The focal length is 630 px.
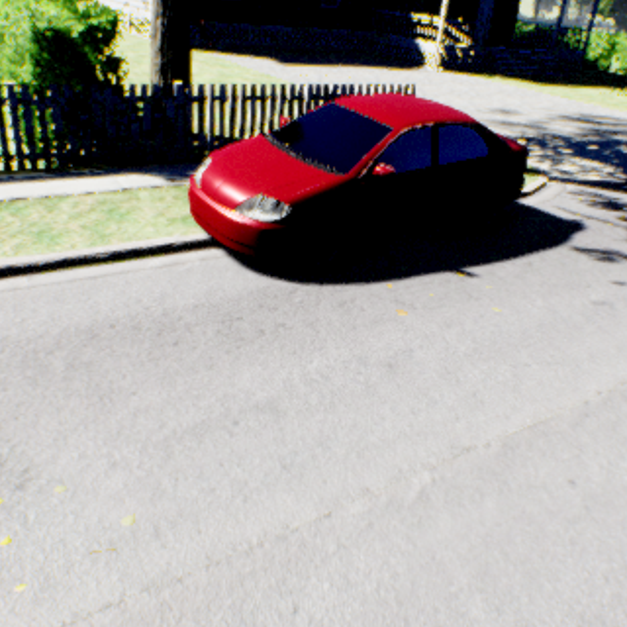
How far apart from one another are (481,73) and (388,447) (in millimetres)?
27225

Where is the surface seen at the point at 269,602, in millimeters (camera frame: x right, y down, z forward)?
(-233, 1571, 3419)

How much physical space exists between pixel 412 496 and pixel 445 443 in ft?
2.18

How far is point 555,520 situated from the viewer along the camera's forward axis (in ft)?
13.4

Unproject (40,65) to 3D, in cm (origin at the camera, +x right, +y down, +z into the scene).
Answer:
(-419, -382, 985)

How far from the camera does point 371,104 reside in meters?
8.09

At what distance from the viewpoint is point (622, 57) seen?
113ft

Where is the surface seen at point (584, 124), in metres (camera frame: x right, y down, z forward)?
(8.07, -5.60, 18.25)

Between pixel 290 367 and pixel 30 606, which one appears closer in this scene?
pixel 30 606

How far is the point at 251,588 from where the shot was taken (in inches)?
137

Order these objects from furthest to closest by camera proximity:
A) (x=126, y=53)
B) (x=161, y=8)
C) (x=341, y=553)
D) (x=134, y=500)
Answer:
(x=126, y=53), (x=161, y=8), (x=134, y=500), (x=341, y=553)

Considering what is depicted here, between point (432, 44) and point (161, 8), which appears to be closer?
point (161, 8)

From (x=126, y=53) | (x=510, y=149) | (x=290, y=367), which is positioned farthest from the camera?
(x=126, y=53)

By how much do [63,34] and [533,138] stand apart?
11.2 m

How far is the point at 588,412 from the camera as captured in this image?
5210 millimetres

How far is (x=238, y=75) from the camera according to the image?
68.2 ft

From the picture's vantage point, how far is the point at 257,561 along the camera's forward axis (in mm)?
3653

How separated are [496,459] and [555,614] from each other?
128cm

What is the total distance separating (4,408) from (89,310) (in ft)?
5.24

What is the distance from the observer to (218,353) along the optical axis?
221 inches

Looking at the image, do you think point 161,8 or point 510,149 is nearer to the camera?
point 510,149

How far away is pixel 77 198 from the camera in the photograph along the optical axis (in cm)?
860

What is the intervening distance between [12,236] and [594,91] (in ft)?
84.1
